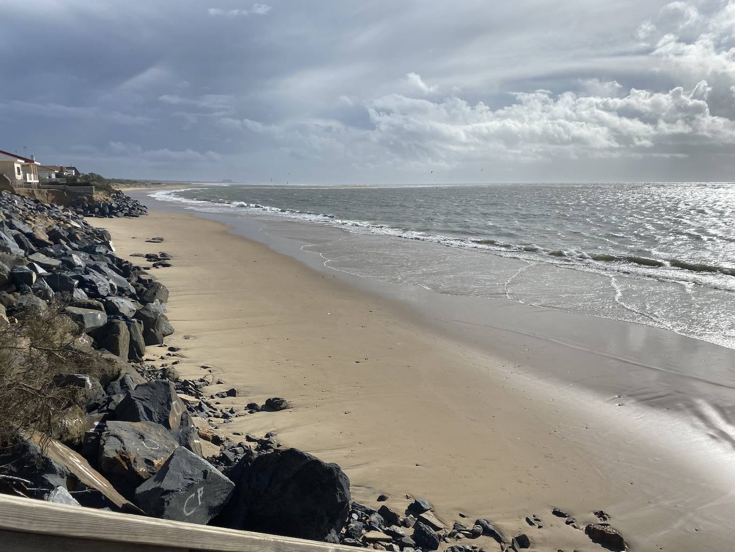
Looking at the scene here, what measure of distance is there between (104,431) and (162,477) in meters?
0.77

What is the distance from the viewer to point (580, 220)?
4212cm

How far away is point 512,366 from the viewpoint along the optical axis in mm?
8430

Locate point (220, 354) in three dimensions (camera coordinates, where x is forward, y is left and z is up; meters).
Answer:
(8.01, 2.30, -1.22)

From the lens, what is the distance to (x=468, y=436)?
593 centimetres

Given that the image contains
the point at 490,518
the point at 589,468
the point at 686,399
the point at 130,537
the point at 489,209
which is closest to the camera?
the point at 130,537

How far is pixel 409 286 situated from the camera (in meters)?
14.7

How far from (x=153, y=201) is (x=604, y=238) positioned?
162 ft

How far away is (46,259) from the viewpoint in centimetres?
1037

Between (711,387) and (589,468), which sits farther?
(711,387)

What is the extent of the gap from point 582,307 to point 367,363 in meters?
7.05

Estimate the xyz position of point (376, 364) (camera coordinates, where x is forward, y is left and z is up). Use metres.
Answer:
(8.09, -0.15, -1.40)

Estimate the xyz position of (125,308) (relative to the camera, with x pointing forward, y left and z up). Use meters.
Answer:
(8.12, 3.85, -0.52)

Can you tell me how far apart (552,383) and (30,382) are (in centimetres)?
670

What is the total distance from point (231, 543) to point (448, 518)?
9.92ft

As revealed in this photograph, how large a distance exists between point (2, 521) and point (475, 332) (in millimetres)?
9433

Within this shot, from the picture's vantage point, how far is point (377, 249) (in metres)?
22.8

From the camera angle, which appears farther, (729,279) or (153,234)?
(153,234)

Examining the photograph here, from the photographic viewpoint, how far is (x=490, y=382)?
7703 millimetres

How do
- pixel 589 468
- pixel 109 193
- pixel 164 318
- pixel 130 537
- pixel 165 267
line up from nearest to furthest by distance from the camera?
pixel 130 537 < pixel 589 468 < pixel 164 318 < pixel 165 267 < pixel 109 193

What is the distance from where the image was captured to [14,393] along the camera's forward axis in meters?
3.20

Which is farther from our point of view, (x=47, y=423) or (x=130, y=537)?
(x=47, y=423)

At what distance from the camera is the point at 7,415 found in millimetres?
3078
